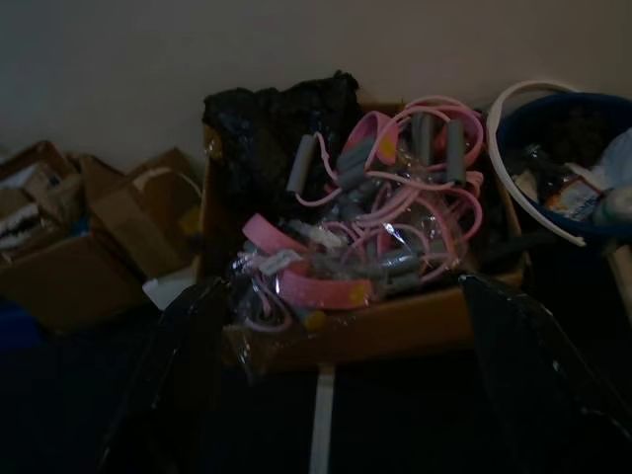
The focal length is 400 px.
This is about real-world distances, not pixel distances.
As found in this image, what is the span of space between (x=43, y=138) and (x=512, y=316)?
1.113 metres

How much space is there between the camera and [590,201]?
2.173 feet

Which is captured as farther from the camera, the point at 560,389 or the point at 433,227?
the point at 433,227

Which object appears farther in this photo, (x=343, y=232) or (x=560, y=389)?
(x=343, y=232)

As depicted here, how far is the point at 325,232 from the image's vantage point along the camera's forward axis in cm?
63.0

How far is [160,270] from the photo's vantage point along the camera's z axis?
90.5 centimetres

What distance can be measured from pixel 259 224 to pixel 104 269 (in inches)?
18.26

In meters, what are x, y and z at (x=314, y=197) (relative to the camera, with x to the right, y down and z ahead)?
(-0.008, -0.062, 0.661)

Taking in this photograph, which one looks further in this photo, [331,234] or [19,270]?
[19,270]

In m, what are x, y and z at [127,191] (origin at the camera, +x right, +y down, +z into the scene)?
(-0.377, -0.086, 0.794)

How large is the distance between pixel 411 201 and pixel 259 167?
0.260 m

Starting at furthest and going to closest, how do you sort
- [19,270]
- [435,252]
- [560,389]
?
[19,270] > [435,252] > [560,389]

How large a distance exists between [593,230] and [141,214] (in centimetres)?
79.1

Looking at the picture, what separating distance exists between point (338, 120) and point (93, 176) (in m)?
0.573

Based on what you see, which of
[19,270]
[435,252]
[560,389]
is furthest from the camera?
[19,270]

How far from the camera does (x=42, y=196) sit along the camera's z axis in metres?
0.810

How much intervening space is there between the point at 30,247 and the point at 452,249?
81.9 centimetres

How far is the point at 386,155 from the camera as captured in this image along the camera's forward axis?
23.07 inches

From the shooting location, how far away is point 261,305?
1.815 feet

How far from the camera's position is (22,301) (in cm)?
90.5

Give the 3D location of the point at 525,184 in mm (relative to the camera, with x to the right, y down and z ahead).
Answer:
(362, -89, 710)

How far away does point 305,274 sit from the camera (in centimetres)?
55.4

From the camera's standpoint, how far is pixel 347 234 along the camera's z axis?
0.623m
